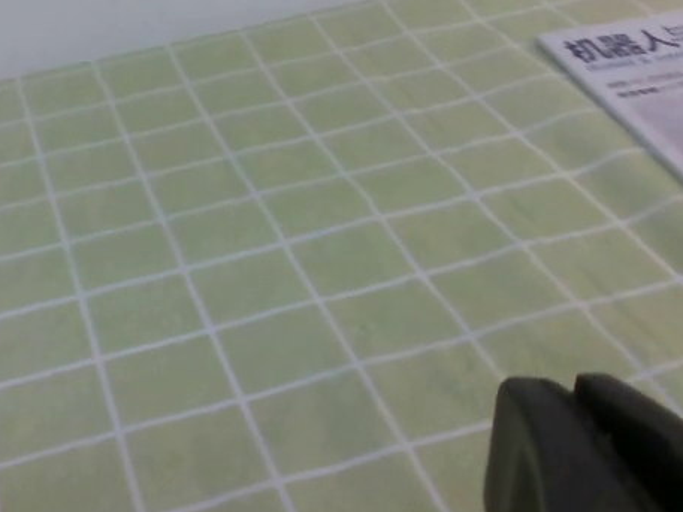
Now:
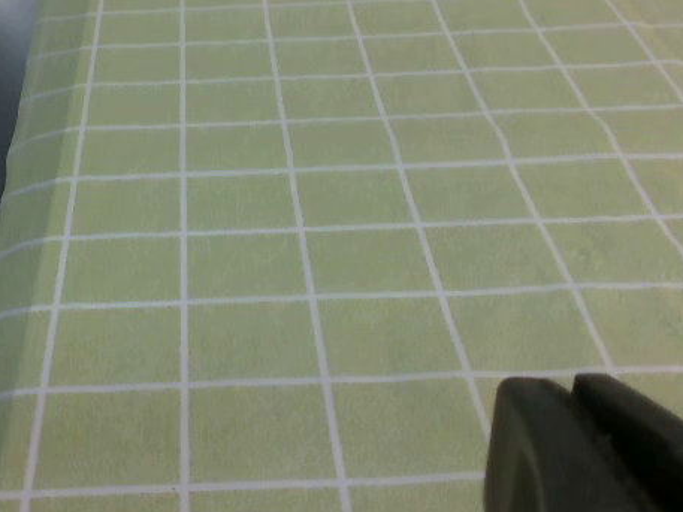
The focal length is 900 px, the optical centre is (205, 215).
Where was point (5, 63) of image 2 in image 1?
out of view
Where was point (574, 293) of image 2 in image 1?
[361, 372]
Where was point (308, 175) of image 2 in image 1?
[98, 297]
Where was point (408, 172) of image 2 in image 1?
[193, 274]
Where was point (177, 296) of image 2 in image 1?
out of view
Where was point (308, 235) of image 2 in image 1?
[106, 363]
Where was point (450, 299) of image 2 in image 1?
[250, 403]
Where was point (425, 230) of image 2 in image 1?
[217, 334]
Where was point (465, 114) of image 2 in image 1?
[236, 201]
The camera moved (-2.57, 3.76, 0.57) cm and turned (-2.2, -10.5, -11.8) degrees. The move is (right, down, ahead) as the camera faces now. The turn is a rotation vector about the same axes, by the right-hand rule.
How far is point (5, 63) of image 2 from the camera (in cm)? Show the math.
Match in image 1: out of view, so can't triangulate
Depth ≈ 62.6 cm
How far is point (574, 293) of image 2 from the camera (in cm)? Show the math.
Match in image 1: (361, 372)
Lens distortion: small
With the camera's turn undone = (361, 372) rotated by (2.2, 10.5, 11.8) degrees = (501, 390)
Disparity in y = 390 - 293 = 97 px
Pixels from centre = 390 - 215 = 175 px
Depth = (focal length · move down - pixels from centre · move ahead) / disparity = (900 · 3.76 - 175 · 0.57) / 97 = (3384 - 99.75) / 97 = 3284.25 / 97 = 33.9 cm
